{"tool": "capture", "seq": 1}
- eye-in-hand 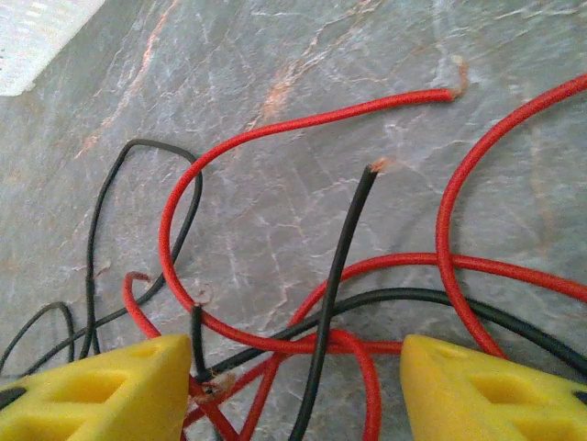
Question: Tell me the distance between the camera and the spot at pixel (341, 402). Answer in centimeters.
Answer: That's 10.7 centimetres.

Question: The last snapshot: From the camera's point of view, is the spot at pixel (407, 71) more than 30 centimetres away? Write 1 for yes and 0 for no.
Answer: 0

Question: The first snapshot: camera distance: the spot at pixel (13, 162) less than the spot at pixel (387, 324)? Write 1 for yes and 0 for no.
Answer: 0

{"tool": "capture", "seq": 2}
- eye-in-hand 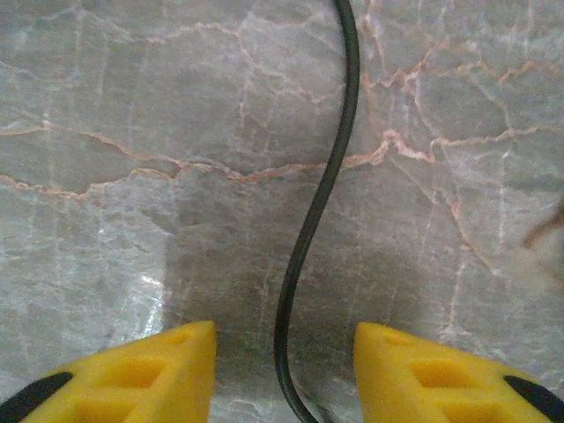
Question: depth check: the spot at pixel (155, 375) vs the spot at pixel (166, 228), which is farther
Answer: It would be the spot at pixel (166, 228).

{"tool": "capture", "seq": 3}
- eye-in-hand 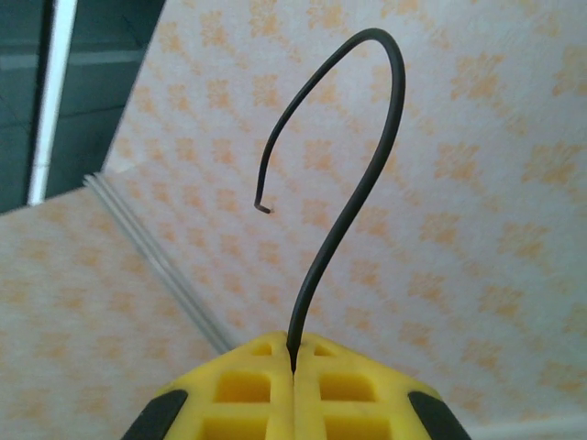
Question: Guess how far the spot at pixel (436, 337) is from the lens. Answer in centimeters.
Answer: Around 53.5 centimetres.

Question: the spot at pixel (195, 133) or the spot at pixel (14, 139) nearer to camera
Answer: The nearer one is the spot at pixel (195, 133).

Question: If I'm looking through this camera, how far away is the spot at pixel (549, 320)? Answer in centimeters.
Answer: Roughly 43.8 centimetres from the viewpoint.

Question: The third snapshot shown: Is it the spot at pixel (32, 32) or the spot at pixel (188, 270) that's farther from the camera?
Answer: The more distant is the spot at pixel (32, 32).

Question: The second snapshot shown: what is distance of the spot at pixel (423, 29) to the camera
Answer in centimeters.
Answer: About 8.3 centimetres from the camera.

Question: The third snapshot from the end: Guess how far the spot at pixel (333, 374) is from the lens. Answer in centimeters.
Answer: The camera is 11.0 centimetres from the spot at pixel (333, 374).

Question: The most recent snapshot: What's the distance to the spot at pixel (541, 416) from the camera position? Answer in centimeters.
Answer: That's 49.1 centimetres.

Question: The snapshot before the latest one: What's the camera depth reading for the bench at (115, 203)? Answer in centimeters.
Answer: Roughly 9.2 centimetres.

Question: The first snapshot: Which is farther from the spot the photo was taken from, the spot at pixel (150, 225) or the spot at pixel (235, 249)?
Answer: It's the spot at pixel (150, 225).

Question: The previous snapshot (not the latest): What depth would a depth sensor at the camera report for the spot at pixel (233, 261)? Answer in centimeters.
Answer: The spot at pixel (233, 261) sits about 9.2 centimetres away.

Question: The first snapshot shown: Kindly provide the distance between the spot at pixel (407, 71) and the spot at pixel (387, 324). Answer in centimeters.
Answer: About 7.5 centimetres apart.

